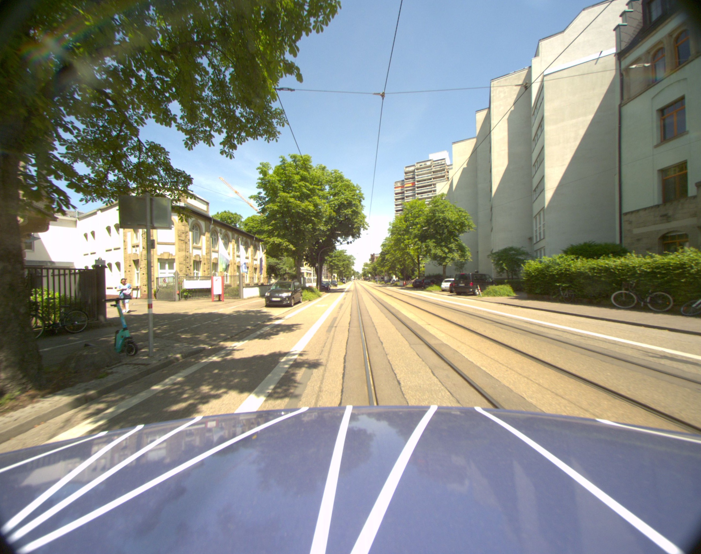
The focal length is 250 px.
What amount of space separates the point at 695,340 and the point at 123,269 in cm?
3325

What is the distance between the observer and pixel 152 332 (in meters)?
8.42

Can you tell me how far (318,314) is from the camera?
1259 cm

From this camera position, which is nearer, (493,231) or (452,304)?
(452,304)

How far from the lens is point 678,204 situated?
13.4m

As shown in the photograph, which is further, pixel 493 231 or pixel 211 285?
pixel 493 231

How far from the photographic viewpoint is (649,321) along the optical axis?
26.1ft

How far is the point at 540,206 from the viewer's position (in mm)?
24990

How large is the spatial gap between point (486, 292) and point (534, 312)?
9012 millimetres

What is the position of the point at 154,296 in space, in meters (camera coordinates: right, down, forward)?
(-16.00, 1.59, 20.37)

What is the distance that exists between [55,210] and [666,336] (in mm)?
13305

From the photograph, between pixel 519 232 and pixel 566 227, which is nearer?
pixel 566 227

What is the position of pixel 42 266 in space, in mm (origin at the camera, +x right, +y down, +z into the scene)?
(-31764, -1029, 25747)

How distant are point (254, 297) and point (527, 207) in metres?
31.5

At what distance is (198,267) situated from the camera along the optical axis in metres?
24.1

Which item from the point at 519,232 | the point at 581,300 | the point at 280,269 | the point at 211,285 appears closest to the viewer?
the point at 581,300

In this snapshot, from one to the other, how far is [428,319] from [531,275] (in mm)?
10550

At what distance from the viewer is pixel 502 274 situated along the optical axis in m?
30.4

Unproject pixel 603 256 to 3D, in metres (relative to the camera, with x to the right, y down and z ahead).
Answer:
(13.25, -1.08, 13.15)

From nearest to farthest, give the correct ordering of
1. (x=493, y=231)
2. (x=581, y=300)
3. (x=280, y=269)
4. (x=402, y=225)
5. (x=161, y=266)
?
1. (x=581, y=300)
2. (x=161, y=266)
3. (x=493, y=231)
4. (x=402, y=225)
5. (x=280, y=269)

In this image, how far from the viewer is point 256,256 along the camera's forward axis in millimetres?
38196

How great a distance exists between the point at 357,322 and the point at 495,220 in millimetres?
28953

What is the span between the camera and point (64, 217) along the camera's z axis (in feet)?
13.1
